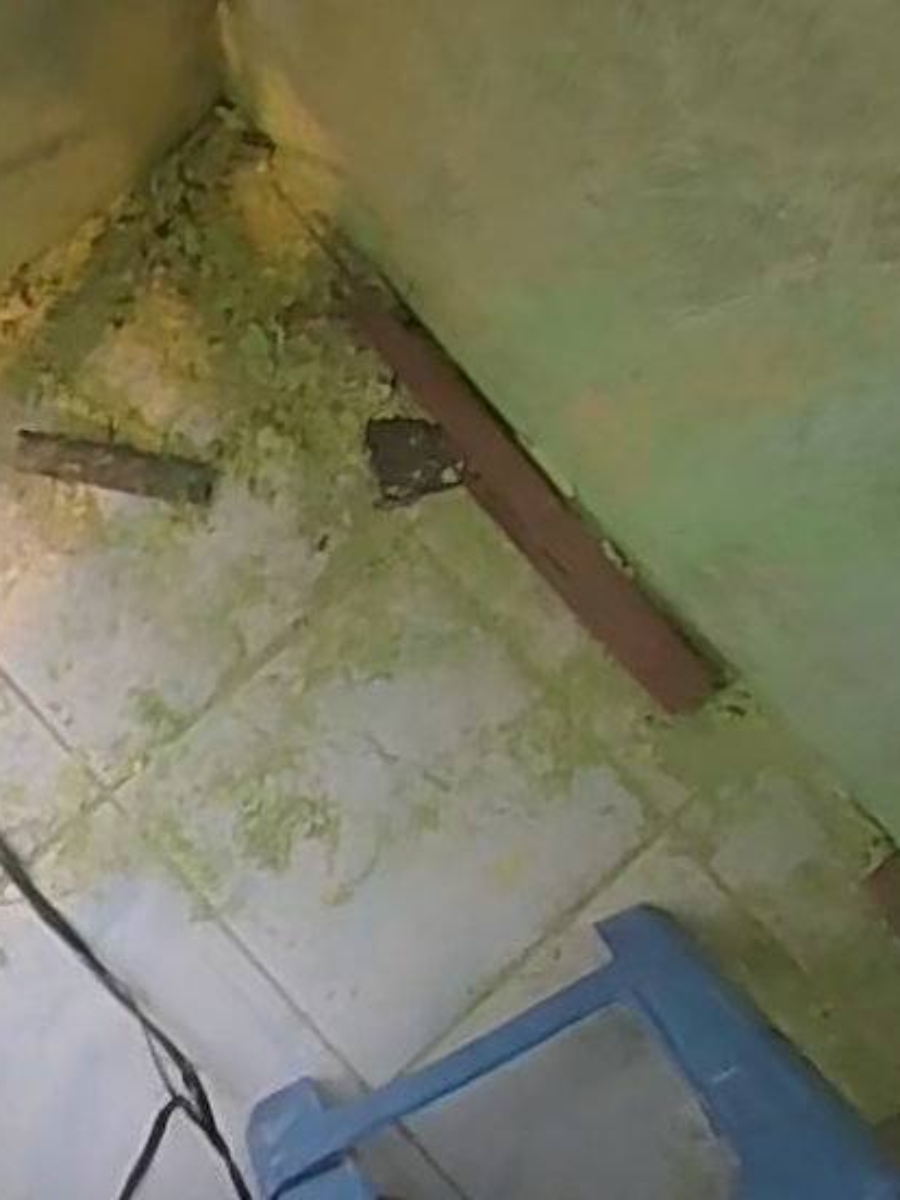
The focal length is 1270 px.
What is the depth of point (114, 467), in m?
0.94
